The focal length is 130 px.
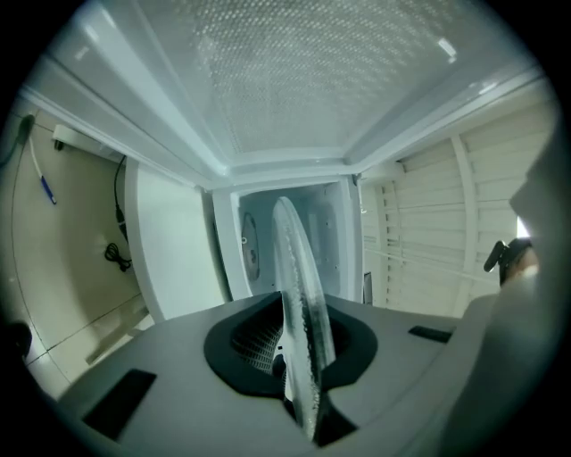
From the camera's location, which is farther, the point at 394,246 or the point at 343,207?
the point at 394,246

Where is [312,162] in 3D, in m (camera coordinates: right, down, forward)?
(0.029, -0.077, 0.148)

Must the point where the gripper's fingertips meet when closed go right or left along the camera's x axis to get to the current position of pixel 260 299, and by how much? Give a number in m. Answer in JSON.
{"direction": "left", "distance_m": 0.028}

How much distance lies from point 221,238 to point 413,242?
8.604 feet

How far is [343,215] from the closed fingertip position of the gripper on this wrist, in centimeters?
15.1

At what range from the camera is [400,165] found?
1621 mm

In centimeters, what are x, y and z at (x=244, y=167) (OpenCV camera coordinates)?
(-4.8, -6.8, 14.0)

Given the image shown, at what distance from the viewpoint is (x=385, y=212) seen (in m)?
2.233

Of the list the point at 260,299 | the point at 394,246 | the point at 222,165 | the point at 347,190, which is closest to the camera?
the point at 260,299

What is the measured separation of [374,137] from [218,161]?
0.504 ft

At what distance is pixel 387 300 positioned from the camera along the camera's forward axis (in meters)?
2.307

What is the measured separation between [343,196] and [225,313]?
0.212m

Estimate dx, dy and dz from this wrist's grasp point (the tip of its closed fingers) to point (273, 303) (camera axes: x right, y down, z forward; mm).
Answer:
(-19, 3, -18)

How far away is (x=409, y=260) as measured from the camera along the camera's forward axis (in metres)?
1.742

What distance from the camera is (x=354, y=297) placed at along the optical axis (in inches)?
8.95

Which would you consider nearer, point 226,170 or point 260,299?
point 260,299

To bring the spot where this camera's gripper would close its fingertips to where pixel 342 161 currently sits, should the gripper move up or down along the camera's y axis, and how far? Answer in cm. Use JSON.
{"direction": "up", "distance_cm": 13.5}

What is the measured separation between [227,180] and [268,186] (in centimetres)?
5.9

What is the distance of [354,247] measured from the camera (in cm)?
21.6

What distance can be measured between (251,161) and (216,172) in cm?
3.9

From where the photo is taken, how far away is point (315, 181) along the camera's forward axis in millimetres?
196

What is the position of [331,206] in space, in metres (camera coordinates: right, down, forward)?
(0.084, -0.040, 0.251)

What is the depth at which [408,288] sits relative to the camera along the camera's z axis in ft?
5.939

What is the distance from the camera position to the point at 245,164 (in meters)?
0.139

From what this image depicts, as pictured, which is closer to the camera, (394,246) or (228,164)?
(228,164)

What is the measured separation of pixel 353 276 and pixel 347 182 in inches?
6.46

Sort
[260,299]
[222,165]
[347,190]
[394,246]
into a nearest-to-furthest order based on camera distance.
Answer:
1. [260,299]
2. [222,165]
3. [347,190]
4. [394,246]
